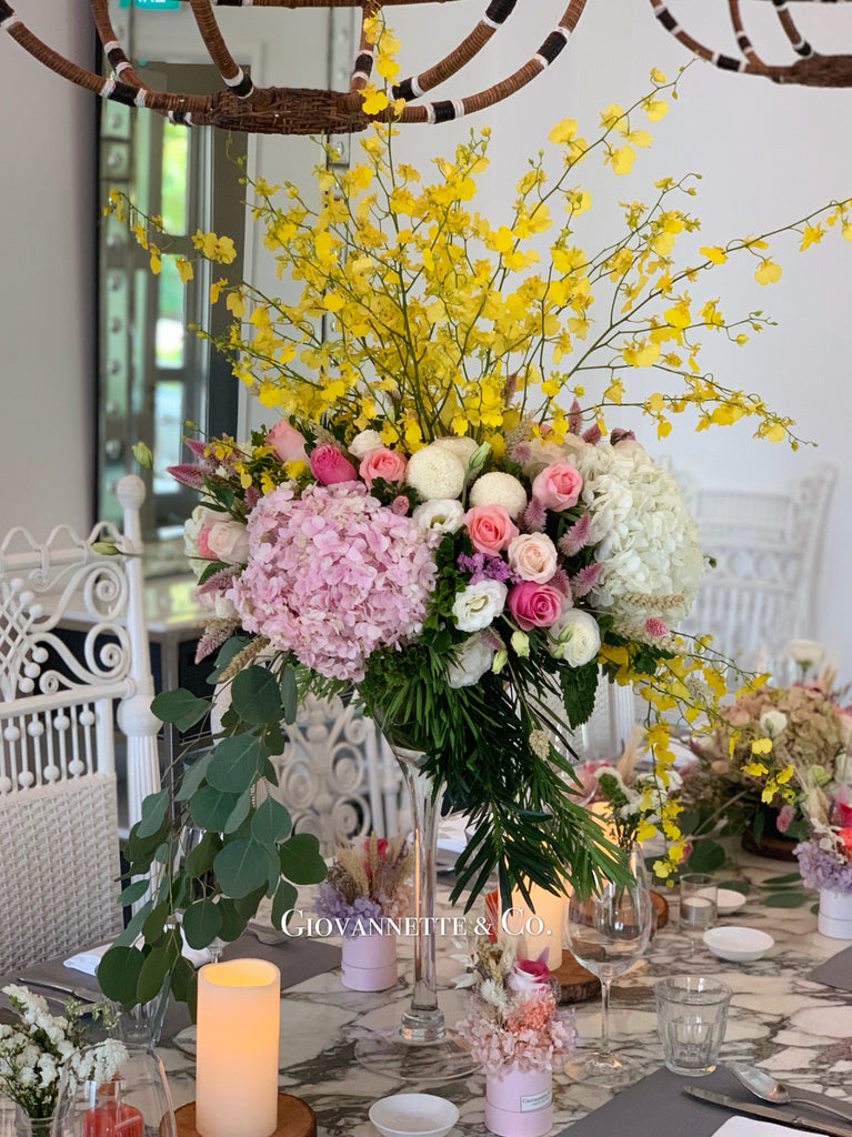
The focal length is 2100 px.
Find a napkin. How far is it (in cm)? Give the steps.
Location: (100, 952)
Edge pixels: (62, 961), (210, 954)
Apparent span = sqrt((210 - 62)**2 + (961 - 954)**2) = 148 px
Physical span ~ 17.1 cm
Distance = focal length * physical span / apparent span = 2100 * 17.1 / 148 = 242.6 cm
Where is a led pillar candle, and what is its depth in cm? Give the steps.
Location: (538, 924)
Edge pixels: (529, 886), (552, 969)
Apparent span = sqrt((552 - 529)**2 + (969 - 886)**2) = 86 px
Physical span ~ 9.8 cm
Distance = focal length * physical span / apparent span = 2100 * 9.8 / 86 = 239.3 cm
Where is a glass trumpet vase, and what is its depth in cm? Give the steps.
Location: (423, 1012)
Edge pixels: (420, 1080), (423, 753)
Apparent span = sqrt((423 - 420)**2 + (1080 - 753)**2) = 327 px
Physical span ~ 35.3 cm
Distance = focal length * physical span / apparent span = 2100 * 35.3 / 327 = 226.7 cm
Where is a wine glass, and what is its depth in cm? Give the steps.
Location: (607, 957)
Edge pixels: (600, 1083), (631, 864)
Apparent span = sqrt((631 - 600)**2 + (1083 - 864)**2) = 221 px
Physical span ~ 23.3 cm
Distance = focal length * physical span / apparent span = 2100 * 23.3 / 221 = 221.4 cm
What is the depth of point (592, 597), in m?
2.111
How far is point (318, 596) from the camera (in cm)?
199.5
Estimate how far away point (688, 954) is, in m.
2.578
